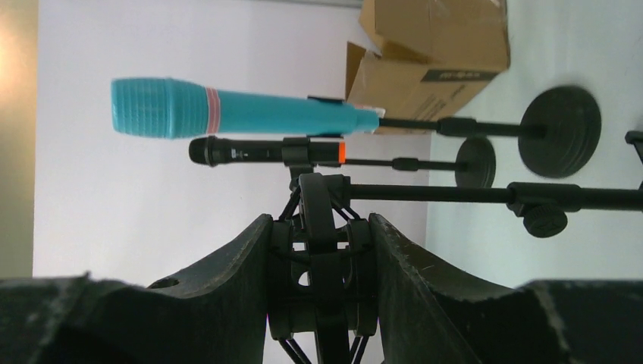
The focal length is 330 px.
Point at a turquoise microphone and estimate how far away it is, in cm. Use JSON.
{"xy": [243, 110], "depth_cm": 25.9}
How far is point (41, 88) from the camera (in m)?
0.755
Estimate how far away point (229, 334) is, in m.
0.073
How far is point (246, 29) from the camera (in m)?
0.789
